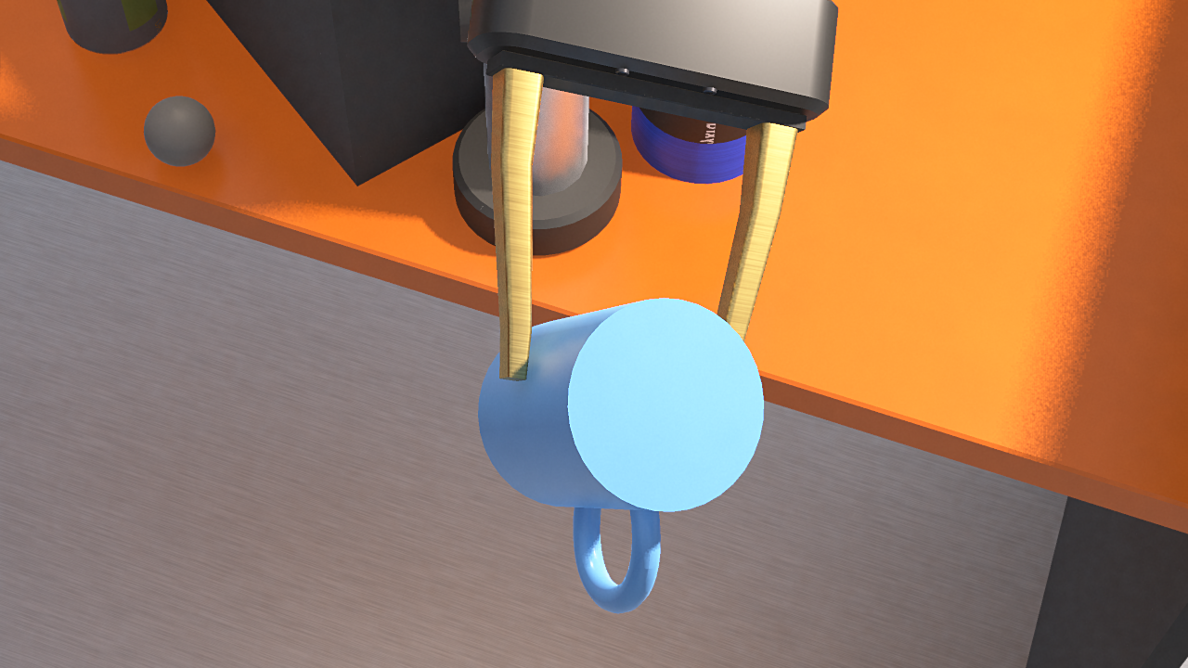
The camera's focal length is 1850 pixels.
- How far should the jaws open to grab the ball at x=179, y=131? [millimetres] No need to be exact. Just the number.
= 42
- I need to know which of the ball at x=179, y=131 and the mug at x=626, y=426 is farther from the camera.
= ball
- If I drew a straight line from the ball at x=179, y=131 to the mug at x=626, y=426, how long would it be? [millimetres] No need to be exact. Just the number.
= 585
